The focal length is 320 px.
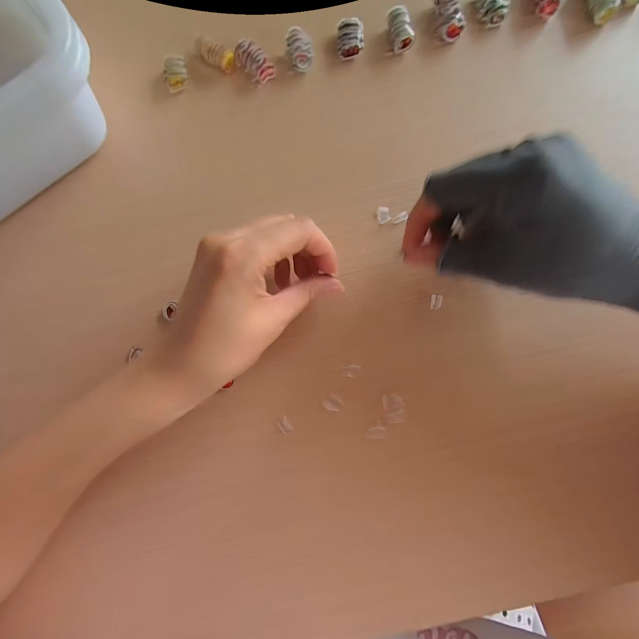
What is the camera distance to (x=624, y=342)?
8.27 inches

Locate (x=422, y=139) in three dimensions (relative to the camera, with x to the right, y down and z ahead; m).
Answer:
(0.079, -0.137, 0.250)

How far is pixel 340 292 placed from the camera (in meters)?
0.22

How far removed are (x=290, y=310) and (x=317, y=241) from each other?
4.4 centimetres

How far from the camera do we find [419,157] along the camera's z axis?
0.25m

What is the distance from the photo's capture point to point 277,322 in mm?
190

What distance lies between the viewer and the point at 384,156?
0.25m

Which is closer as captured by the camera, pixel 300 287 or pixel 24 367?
pixel 300 287

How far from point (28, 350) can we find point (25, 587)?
18.5cm

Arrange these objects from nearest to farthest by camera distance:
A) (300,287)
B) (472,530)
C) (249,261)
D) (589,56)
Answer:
(249,261), (300,287), (472,530), (589,56)

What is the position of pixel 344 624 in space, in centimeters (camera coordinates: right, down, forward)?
(1.8, 22.3, 22.2)

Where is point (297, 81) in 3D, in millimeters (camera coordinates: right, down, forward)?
(-18, -192, 266)

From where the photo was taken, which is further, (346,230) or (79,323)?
(79,323)

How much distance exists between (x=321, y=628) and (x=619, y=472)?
23.6 cm

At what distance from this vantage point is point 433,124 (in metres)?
0.25

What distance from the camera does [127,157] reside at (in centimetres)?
25.6

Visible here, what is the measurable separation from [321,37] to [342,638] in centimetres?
45.6

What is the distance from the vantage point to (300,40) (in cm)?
25.6

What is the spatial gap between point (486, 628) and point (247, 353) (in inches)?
12.53

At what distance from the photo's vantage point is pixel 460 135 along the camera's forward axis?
0.25 metres

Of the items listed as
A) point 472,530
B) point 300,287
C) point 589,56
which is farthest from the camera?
point 589,56

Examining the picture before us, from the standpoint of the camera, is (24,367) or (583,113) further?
(24,367)

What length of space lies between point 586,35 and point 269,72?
249 millimetres
